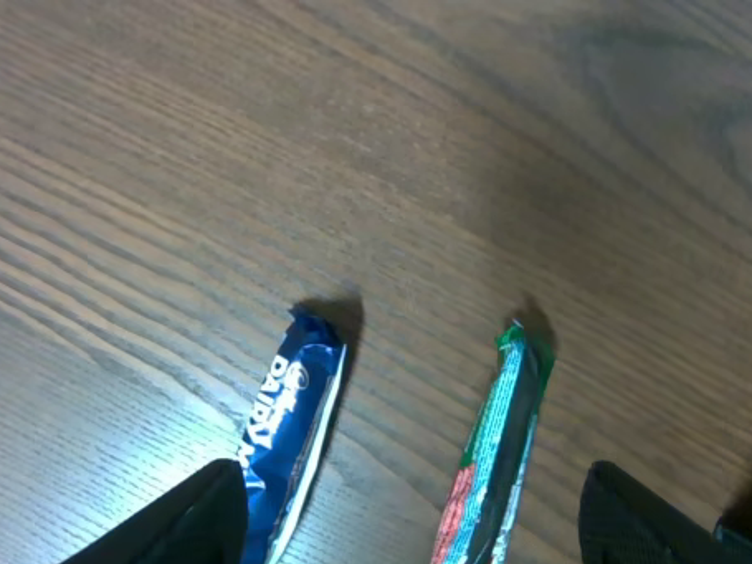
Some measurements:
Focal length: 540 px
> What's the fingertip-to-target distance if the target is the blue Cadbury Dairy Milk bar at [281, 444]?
6.3 in
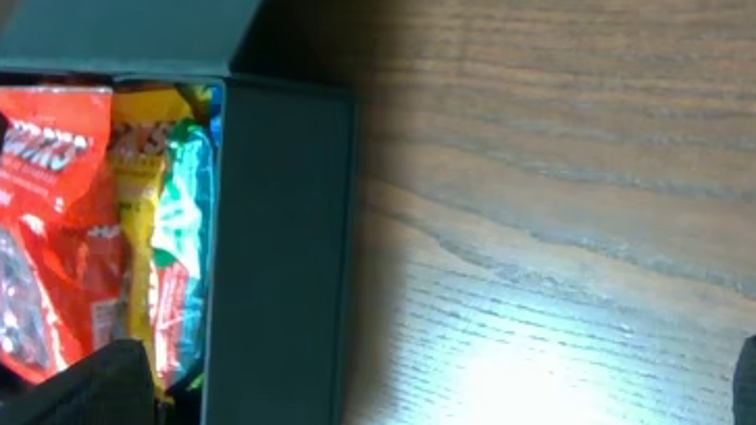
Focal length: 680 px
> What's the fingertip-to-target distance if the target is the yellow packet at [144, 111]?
11.3 in
